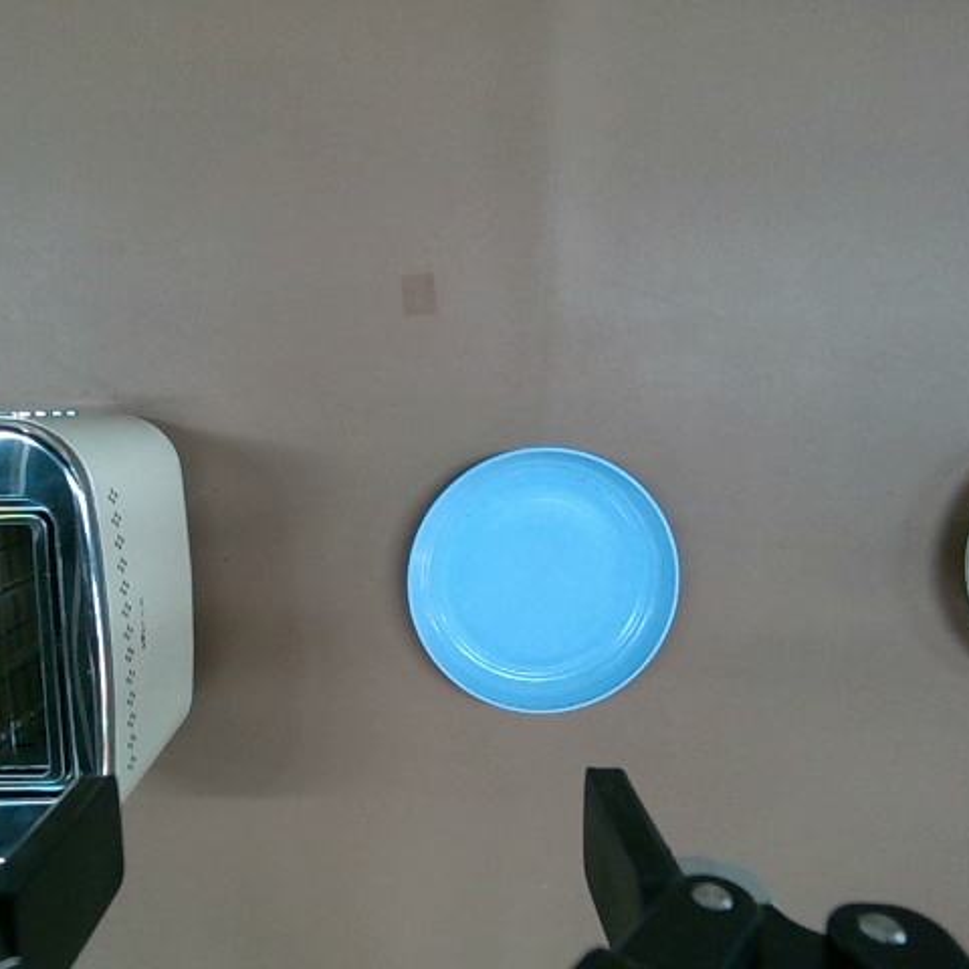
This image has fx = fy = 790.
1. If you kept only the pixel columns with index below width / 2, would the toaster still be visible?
yes
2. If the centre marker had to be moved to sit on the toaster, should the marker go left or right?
left
